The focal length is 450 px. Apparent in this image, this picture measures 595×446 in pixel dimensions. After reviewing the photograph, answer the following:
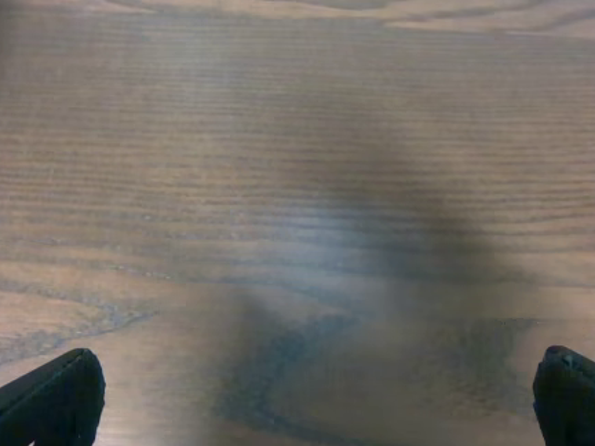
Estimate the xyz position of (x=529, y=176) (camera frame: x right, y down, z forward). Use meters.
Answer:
(0.118, -0.023, 0.221)

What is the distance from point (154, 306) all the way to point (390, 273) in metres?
0.100

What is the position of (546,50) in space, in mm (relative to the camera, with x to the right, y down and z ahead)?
(152, -106, 265)

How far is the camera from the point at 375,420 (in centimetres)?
16.7

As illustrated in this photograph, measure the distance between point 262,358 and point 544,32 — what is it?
10.27 inches

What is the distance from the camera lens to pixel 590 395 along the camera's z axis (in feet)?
0.246

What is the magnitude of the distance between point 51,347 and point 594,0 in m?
0.373

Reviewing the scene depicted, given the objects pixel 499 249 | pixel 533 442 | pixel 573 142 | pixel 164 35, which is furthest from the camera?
pixel 164 35

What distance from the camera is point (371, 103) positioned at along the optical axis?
0.239m

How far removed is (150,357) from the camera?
176 millimetres

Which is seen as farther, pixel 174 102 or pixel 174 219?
pixel 174 102

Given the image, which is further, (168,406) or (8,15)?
(8,15)

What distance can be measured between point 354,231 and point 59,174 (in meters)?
0.140

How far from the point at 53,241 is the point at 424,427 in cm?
17.1

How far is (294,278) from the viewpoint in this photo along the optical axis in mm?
192

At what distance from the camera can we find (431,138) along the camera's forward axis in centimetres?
23.0

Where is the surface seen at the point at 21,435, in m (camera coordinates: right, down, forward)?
(-0.044, 0.034, 0.073)

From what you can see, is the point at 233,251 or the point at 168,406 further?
the point at 233,251

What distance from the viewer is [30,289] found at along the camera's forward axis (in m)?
0.186

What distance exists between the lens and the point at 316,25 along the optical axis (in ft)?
0.874

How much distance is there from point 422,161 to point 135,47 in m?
0.170

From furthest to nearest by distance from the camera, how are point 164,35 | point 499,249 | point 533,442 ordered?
point 164,35, point 499,249, point 533,442

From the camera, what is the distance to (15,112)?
0.749ft
